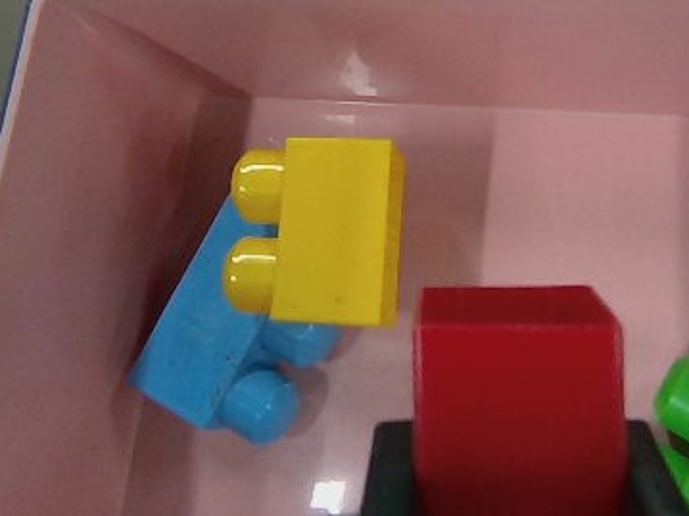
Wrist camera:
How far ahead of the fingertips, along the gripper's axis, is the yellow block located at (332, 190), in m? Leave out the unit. 0.146
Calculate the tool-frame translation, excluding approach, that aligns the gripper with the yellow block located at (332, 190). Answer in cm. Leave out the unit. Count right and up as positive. (-5.1, 3.3)
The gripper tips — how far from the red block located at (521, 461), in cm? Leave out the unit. 2.8
